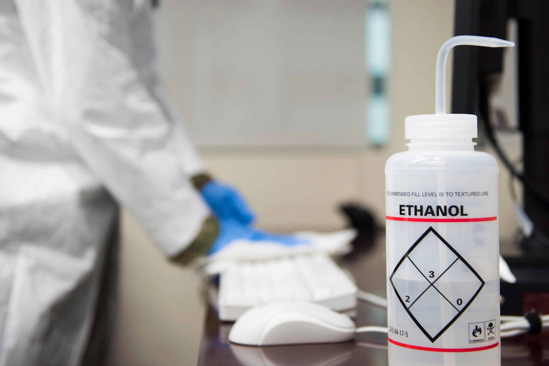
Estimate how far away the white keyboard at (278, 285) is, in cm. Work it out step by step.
Edges: (218, 300), (357, 286)
Real size: about 17.9 cm
Apparent size = sqrt((357 - 218)^2 + (300 - 286)^2) = 140 px
Focal length: about 380 px
Distance from the camera = focal length * real size / apparent size = 380 * 17.9 / 140 = 48.6 cm
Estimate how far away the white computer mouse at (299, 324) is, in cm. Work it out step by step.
Edges: (230, 331), (355, 325)
Real size: about 11.0 cm
Apparent size = sqrt((355 - 230)^2 + (331 - 325)^2) = 125 px
Distance from the camera = focal length * real size / apparent size = 380 * 11.0 / 125 = 33.4 cm
